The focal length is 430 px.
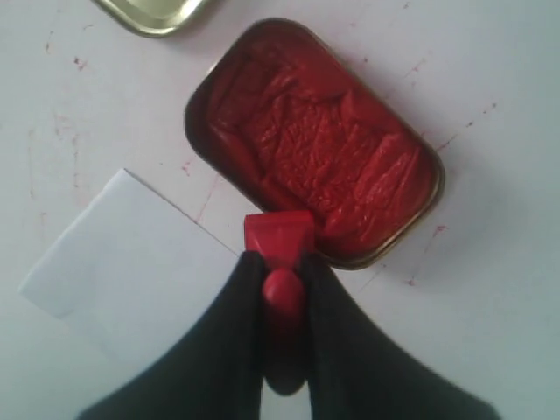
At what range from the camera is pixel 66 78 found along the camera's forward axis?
23.6cm

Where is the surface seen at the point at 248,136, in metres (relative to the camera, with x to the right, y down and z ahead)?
(-0.015, -0.027, 0.219)

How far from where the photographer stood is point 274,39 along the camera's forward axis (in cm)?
21.0

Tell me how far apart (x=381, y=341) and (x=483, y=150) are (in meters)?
0.188

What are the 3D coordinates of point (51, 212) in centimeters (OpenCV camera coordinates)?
(-13.1, 1.3, 25.1)

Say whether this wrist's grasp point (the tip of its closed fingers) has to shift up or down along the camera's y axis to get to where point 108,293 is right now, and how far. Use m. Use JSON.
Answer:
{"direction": "down", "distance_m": 0.030}

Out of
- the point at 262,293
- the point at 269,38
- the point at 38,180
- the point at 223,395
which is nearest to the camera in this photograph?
the point at 223,395

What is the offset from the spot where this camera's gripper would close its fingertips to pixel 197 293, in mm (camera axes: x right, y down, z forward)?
(-48, 29, 136)

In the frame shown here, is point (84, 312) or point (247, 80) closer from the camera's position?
point (247, 80)

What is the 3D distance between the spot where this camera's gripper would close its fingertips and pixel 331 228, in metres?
0.109

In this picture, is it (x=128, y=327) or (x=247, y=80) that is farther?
(x=128, y=327)

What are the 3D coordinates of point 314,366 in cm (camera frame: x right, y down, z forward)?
(0.6, 2.9, 7.2)

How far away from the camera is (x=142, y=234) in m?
0.251

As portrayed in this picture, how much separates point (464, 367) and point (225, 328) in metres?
0.225

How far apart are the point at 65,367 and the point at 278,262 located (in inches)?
8.78

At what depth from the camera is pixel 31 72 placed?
0.775 ft

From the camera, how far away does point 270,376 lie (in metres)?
0.090

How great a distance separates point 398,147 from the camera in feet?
0.705

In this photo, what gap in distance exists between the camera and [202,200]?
246 millimetres

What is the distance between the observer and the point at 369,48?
227 mm

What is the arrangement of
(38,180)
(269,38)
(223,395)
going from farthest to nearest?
(38,180) → (269,38) → (223,395)

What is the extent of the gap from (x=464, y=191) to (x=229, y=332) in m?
0.192

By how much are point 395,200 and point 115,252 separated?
0.162 metres

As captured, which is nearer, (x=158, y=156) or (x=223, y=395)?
(x=223, y=395)

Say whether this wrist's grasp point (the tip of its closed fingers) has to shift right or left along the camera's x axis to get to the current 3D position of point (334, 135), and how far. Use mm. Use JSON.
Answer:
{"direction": "right", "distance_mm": 28}

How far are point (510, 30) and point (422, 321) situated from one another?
16.5cm

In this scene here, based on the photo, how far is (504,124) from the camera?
0.758 ft
